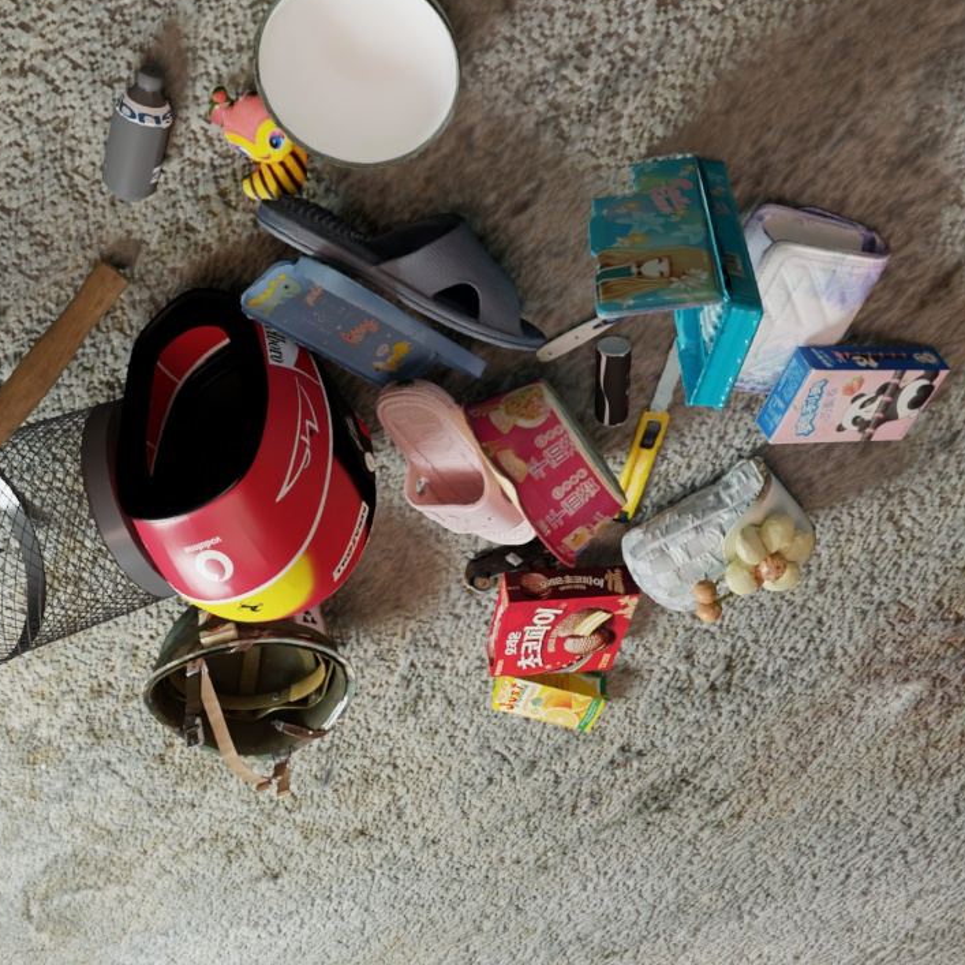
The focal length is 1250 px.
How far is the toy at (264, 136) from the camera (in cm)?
100.4
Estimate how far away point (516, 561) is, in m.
1.265
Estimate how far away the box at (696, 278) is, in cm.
95.0
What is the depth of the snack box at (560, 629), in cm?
130.1
